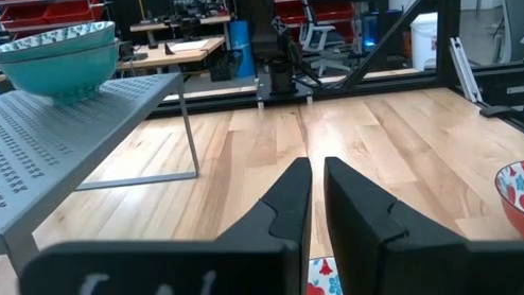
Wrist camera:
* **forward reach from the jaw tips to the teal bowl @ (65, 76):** 23.4 cm
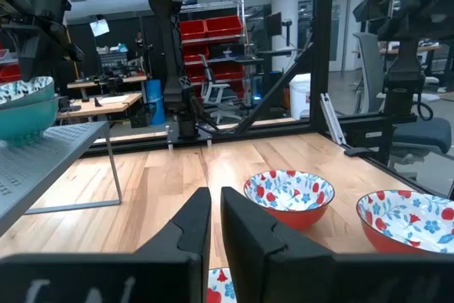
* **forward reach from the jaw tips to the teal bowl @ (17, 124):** 23.4 cm
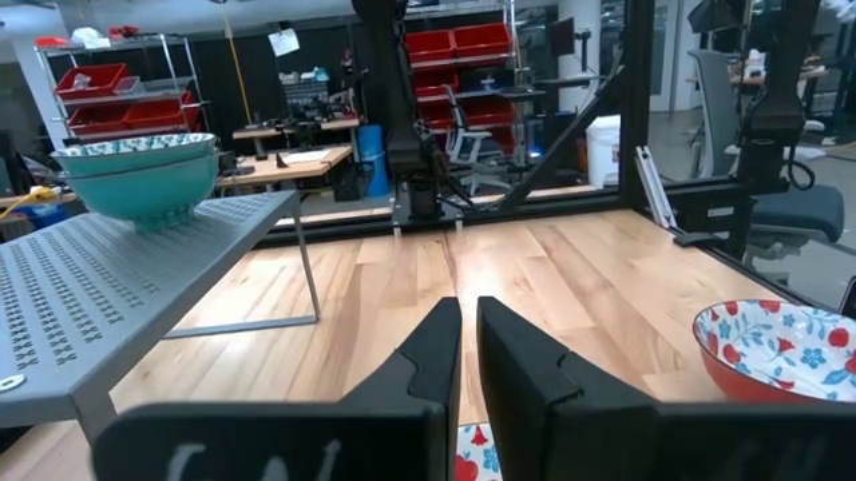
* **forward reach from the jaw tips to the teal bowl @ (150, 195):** 23.3 cm
